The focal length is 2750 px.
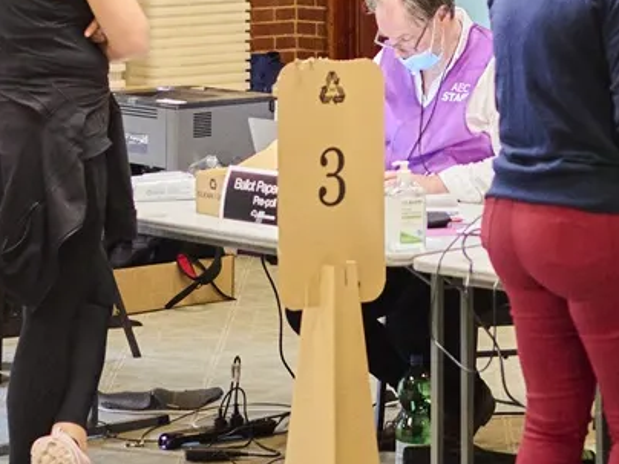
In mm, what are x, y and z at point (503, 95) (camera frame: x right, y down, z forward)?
(313, -221, 4463)

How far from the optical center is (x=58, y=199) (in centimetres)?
557

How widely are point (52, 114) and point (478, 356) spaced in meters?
1.20

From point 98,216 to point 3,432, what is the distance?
57.0 inches

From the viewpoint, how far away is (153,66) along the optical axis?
972 cm

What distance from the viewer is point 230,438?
6.77m

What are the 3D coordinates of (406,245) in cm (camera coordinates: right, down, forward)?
(20, 3, 566)

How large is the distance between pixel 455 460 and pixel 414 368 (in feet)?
0.74

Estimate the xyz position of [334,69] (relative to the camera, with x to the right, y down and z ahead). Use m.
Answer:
(0.05, -0.30, 5.09)

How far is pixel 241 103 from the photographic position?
27.7ft

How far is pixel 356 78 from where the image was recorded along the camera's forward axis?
5100 mm

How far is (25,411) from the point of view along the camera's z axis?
18.8 feet

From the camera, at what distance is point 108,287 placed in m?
5.75

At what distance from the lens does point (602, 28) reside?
4270 millimetres

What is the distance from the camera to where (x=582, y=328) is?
440 cm
